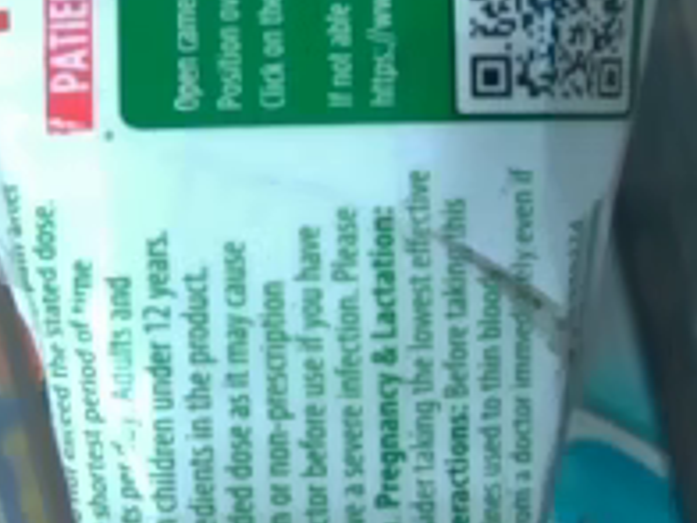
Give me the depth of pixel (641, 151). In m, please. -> ~0.247 m
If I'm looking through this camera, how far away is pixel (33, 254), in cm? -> ~7.5 cm
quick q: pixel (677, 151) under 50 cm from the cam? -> yes
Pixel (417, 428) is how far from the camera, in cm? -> ~7.8 cm
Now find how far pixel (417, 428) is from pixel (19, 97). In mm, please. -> ~34 mm
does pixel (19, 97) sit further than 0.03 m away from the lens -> yes
